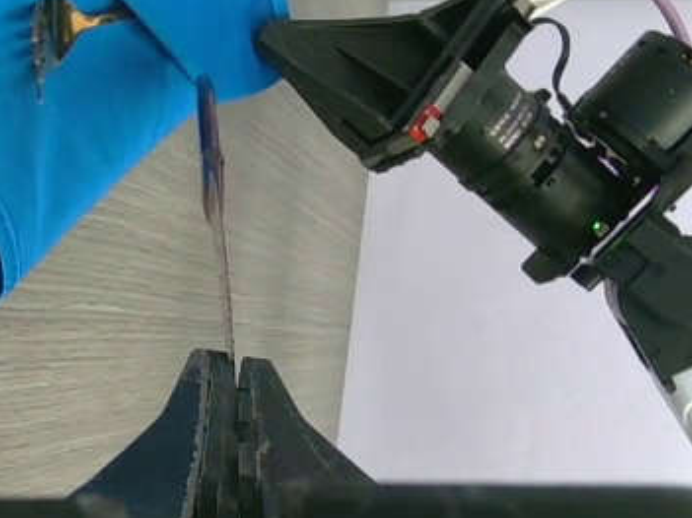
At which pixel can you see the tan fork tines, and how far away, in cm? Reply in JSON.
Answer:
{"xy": [56, 24], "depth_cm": 23.0}

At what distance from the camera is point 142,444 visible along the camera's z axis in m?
0.097

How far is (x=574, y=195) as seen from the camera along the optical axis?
41.4 centimetres

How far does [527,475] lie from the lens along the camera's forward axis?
0.780 m

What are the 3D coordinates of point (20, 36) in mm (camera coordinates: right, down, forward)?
(-91, -63, 209)

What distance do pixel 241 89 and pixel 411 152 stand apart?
89 mm

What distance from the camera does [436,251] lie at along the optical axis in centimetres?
82.4

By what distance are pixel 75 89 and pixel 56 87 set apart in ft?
0.050

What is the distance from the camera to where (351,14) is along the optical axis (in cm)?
66.6

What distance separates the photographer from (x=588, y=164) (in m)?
0.415

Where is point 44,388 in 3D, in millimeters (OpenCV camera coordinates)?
(-109, 47, 267)

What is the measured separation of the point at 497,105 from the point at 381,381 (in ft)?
1.522

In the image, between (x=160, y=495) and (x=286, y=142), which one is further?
(x=286, y=142)

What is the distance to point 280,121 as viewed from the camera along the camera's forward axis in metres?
0.507

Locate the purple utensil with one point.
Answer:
(215,209)

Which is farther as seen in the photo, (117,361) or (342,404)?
(342,404)

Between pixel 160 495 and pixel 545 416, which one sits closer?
pixel 160 495

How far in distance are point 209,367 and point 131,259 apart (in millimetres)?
197

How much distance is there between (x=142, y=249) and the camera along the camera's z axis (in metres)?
0.334
